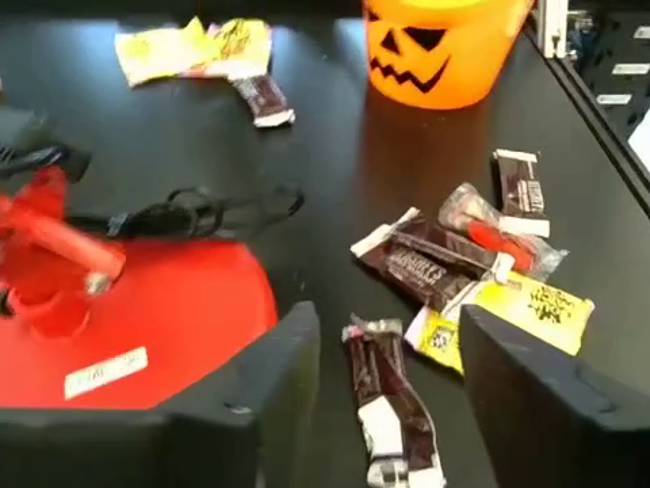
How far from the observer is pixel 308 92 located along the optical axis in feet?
1.229

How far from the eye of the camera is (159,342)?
0.201 meters

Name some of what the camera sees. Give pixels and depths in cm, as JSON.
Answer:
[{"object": "dark brown candy", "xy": [389, 397], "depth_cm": 20.8}]

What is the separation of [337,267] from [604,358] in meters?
0.150

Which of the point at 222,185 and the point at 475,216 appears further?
the point at 222,185

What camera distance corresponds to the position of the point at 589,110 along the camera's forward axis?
0.363m

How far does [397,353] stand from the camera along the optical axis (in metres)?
0.223

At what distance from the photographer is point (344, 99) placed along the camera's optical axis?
369 millimetres

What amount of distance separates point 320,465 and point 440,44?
0.281 metres

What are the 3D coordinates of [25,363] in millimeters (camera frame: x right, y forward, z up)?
(-132, 194, -53)

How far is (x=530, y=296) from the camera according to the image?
233 millimetres

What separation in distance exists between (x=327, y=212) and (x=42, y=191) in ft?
0.549

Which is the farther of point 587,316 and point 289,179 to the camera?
point 289,179

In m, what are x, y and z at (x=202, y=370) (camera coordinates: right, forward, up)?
(-0.054, 0.193, -0.056)

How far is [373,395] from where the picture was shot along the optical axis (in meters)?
0.210

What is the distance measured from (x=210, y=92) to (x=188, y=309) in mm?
229

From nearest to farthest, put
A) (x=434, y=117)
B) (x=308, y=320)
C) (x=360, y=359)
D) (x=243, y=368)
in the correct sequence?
(x=243, y=368), (x=308, y=320), (x=360, y=359), (x=434, y=117)

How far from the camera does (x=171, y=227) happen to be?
0.226m
